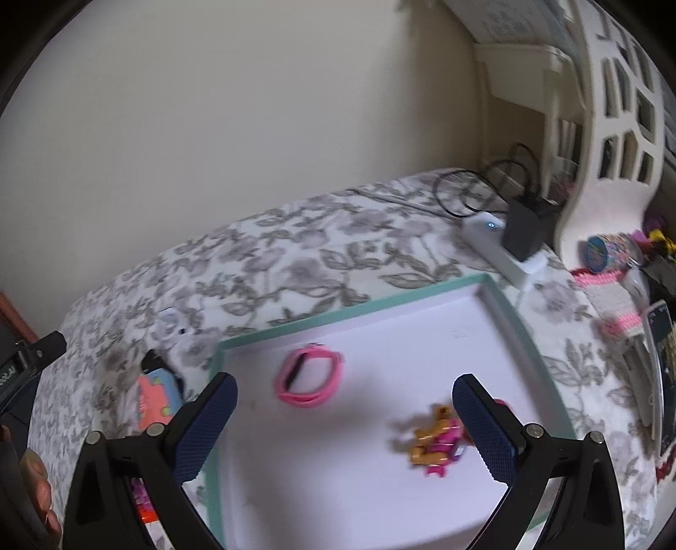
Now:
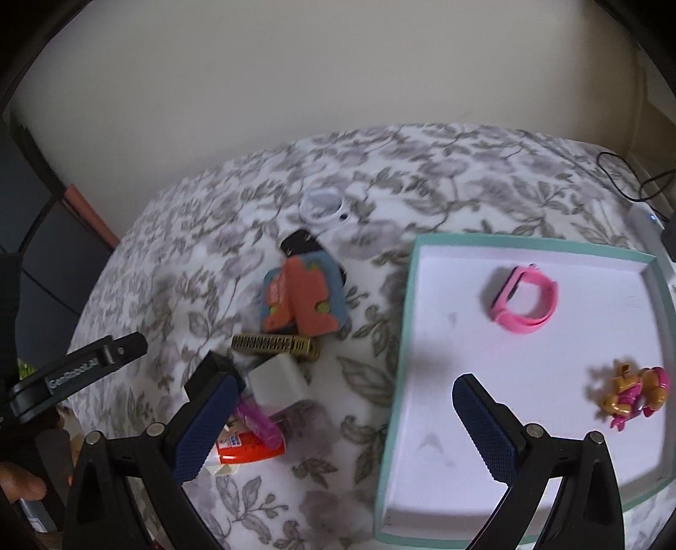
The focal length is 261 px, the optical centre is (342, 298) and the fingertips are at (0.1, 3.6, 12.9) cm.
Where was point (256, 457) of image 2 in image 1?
[153, 518]
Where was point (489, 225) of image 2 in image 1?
[290, 311]
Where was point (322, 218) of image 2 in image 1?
[168, 336]
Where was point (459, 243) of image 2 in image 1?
[251, 341]
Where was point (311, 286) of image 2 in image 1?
[156, 397]
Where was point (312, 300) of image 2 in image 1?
[158, 407]
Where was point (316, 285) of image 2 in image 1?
[159, 395]
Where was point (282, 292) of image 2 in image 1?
[145, 402]
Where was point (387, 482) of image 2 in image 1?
[223, 534]
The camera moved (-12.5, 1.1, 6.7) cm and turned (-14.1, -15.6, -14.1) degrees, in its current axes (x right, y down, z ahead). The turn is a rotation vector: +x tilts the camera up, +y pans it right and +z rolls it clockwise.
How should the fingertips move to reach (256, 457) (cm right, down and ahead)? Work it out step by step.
Same point in image 1: (153, 518)
Lens distortion: too large to triangulate
Depth ≈ 15.8 cm
Right of the camera ≈ -6.4 cm
Down from the camera ≈ 11.7 cm
Offset = (right, down, depth) - fingertips = (-6.4, 11.7, 15.8) - (0.1, 3.6, 12.9) = (-6.5, 8.1, 2.9) cm
Between the fingers? no
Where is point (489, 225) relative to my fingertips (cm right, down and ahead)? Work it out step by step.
Same point in image 1: (290, 311)
Lens distortion: too large to triangulate
Depth ≈ 23.0 cm
Right of the camera ≈ 15.1 cm
Down from the camera ≈ -7.5 cm
Offset = (right, down, depth) - fingertips = (15.1, -7.5, 23.0) - (0.1, 3.6, 12.9) = (15.0, -11.1, 10.1) cm
Between the fingers? no
